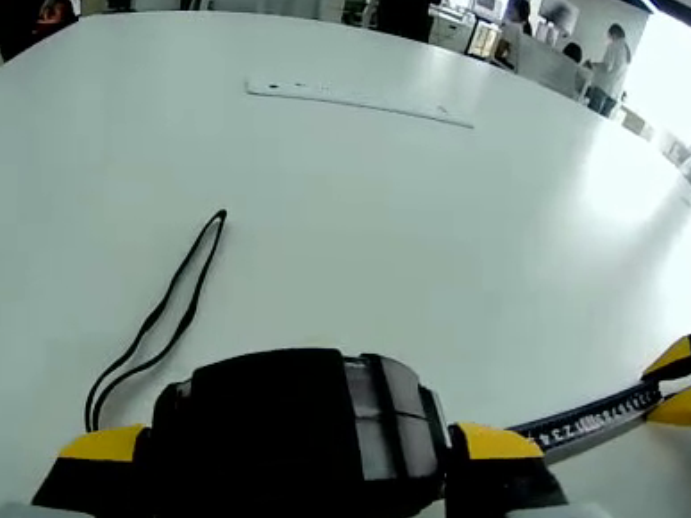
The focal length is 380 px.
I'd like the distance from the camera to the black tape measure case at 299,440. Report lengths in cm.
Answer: 6.6 cm, roughly.
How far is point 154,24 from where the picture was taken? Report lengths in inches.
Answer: Close to 23.2 in.
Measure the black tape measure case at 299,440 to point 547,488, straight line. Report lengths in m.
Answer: Straight line: 0.059 m.
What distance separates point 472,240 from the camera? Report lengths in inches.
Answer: I'd estimate 10.8 in.
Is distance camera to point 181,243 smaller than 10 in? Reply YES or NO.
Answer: YES
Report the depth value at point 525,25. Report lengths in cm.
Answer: Looks like 242.0 cm.
